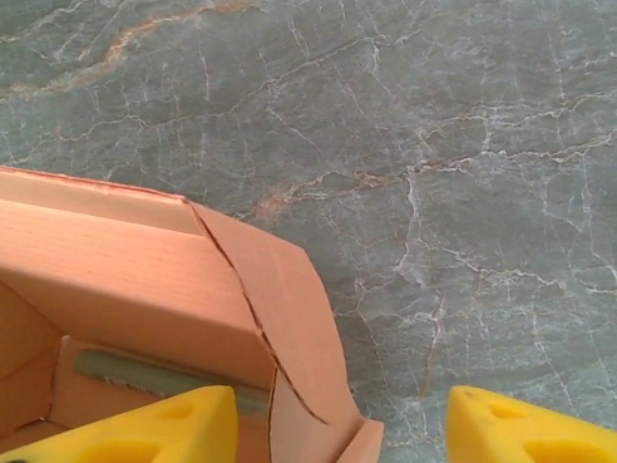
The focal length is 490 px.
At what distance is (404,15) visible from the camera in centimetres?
21.6

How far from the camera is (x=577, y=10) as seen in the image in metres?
0.200

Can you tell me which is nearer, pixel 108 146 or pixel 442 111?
pixel 442 111

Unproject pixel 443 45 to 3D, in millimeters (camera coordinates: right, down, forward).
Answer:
(59, -82, 211)

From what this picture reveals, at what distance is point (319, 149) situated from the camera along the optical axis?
21.7 cm

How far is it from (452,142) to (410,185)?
25 mm

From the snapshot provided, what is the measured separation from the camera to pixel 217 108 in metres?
0.230

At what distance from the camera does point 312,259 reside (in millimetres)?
211

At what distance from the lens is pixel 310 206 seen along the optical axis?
21.4 cm

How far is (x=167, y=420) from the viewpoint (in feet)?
0.255

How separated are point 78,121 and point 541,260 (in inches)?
8.74

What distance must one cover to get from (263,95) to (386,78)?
0.056 meters

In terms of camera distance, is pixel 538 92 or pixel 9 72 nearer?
pixel 538 92

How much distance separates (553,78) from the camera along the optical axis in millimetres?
199

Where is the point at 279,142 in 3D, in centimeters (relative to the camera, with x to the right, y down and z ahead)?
(-1.3, -4.0, 22.1)

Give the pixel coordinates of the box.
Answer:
[122, 279]

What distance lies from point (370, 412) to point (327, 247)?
0.069 m

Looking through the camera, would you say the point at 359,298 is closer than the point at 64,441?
No
